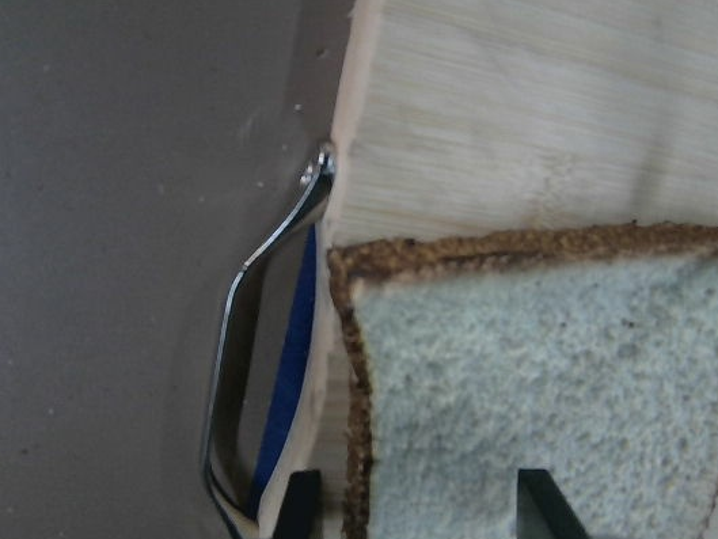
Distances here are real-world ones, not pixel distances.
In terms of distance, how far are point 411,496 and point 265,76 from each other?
98 mm

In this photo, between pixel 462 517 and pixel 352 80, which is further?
pixel 462 517

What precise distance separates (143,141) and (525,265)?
0.084m

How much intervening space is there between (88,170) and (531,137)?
95mm

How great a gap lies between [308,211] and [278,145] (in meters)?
0.017

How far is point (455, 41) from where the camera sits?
0.128 m

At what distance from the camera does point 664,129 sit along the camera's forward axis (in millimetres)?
144

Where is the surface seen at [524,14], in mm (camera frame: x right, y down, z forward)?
(34, -52, 129)

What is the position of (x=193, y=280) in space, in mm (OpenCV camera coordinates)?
(-38, 3, 146)

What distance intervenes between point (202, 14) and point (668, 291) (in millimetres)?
118

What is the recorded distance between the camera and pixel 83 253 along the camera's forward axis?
0.139m

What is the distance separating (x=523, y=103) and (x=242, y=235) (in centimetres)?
6.8

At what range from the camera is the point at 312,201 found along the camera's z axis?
134 mm

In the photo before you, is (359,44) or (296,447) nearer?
(359,44)

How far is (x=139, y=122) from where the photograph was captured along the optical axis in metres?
0.133

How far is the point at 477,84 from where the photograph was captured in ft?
0.431

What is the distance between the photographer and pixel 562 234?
5.66 inches

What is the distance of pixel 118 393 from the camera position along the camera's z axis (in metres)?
0.151

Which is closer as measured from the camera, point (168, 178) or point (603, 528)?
point (168, 178)

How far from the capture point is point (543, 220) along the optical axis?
14.5 cm

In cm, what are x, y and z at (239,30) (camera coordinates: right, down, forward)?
(-2.5, -4.9, 13.1)
